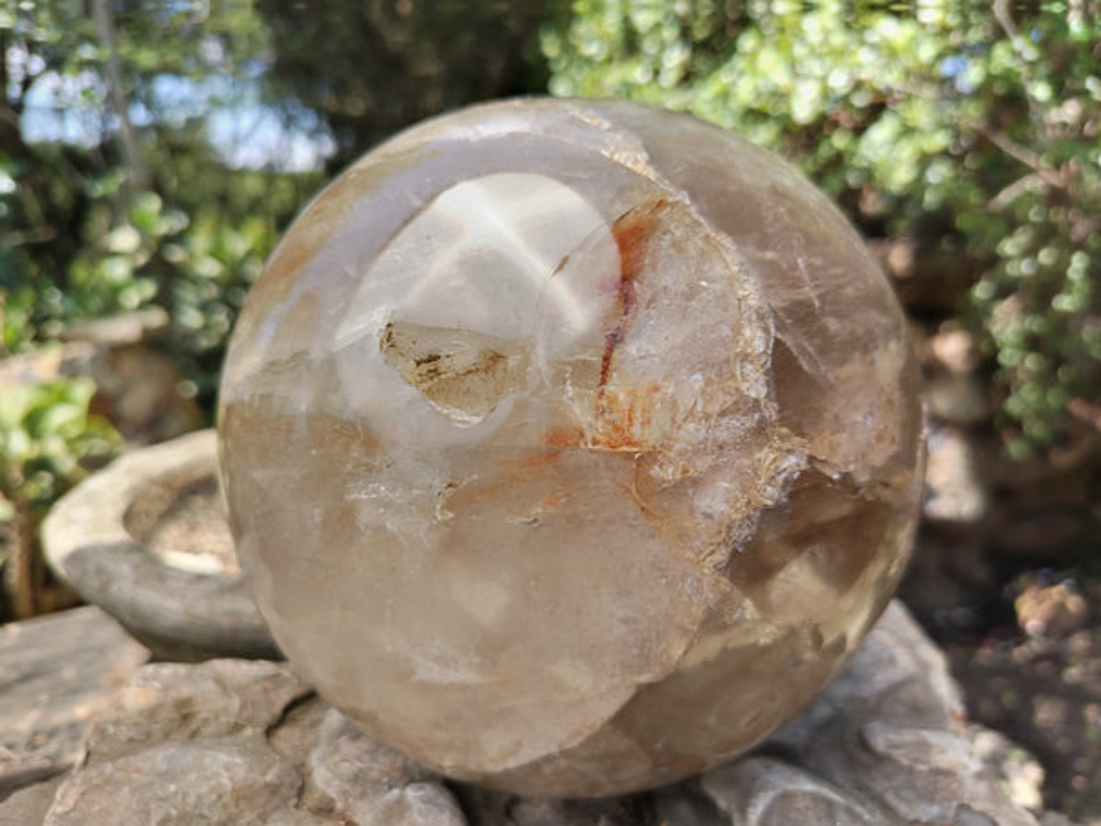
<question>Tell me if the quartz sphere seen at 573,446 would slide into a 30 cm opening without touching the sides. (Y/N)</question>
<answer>Y</answer>
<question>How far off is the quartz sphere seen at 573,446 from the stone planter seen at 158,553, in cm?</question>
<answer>Just about 22.4 cm.</answer>
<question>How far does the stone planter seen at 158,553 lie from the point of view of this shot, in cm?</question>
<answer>Looks like 50.1 cm.</answer>
